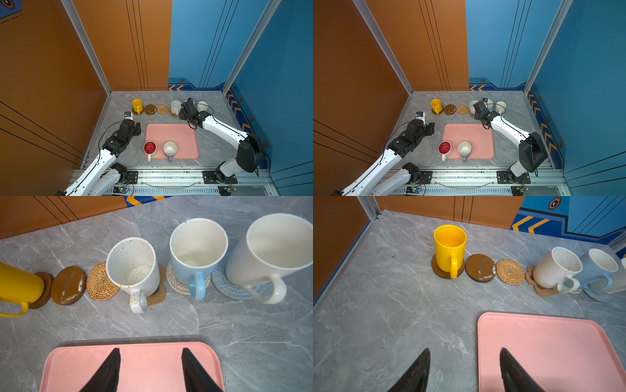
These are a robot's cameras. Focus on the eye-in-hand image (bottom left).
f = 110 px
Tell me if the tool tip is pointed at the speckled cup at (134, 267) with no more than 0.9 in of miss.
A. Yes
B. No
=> B. No
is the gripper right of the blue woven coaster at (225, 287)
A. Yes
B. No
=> B. No
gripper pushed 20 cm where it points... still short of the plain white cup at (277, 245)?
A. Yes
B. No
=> B. No
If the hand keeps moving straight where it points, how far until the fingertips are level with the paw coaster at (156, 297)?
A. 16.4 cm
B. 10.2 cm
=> A. 16.4 cm
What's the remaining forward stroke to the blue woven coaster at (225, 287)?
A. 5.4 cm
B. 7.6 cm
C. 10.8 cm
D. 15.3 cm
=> D. 15.3 cm
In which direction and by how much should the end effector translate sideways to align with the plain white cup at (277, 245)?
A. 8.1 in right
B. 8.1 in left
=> A. 8.1 in right
